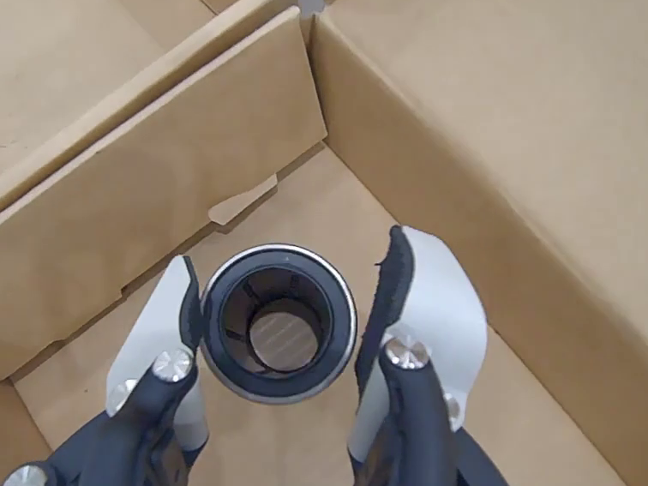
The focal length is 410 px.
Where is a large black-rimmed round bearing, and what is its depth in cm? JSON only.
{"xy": [305, 297], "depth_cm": 14.5}
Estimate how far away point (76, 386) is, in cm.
20.0
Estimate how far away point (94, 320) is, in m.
0.208
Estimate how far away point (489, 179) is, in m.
0.136
